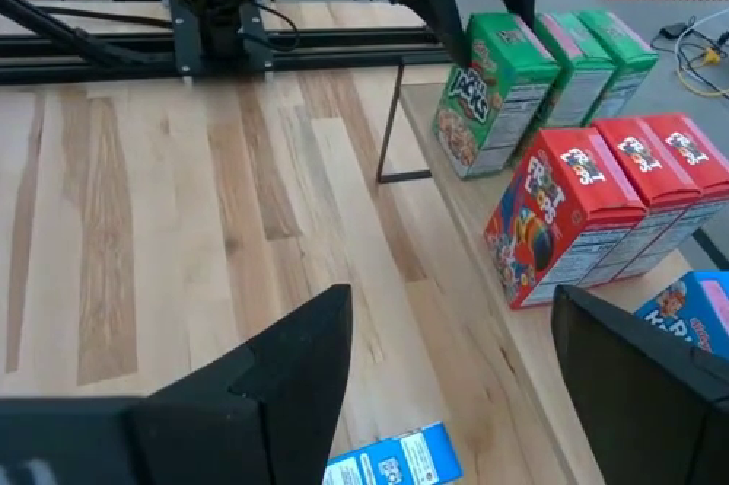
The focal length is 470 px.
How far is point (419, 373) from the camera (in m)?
0.470
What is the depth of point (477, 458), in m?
0.434
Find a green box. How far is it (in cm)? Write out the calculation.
Pixel: (633, 56)
Edge pixels: (615, 14), (625, 103)
Size in pixels = sqrt((625 - 615)**2 + (103 - 14)**2) = 90 px
Physical size ~ 7.5 cm
Depth = focal length * physical size / size in pixels = 470 * 7.5 / 90 = 39.2 cm
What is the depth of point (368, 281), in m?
0.519
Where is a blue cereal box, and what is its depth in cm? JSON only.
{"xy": [715, 309], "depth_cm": 24.0}
